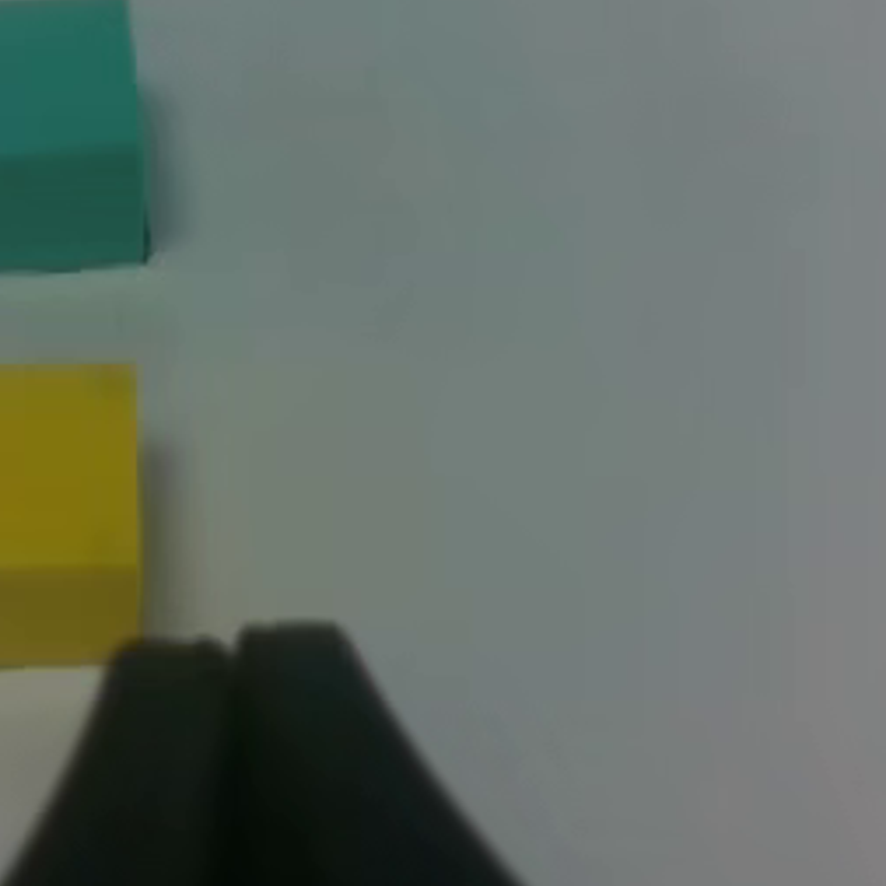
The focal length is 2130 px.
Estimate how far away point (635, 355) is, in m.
0.433
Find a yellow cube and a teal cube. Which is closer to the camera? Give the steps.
Yellow cube: at (22, 527), depth ≈ 36.1 cm
Teal cube: at (40, 106), depth ≈ 41.8 cm
Compare the depths: 36.1 < 41.8
Closer: yellow cube
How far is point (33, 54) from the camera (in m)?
0.427
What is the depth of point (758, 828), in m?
0.373
